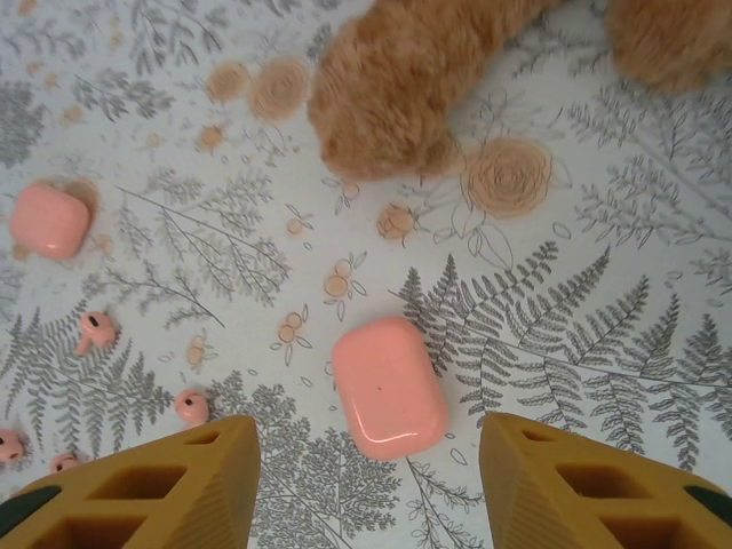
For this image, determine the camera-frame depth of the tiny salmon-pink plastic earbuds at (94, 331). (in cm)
27.3 centimetres
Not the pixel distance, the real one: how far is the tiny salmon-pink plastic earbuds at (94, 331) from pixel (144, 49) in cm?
20.1 centimetres
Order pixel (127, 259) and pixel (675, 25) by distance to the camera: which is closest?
pixel (675, 25)
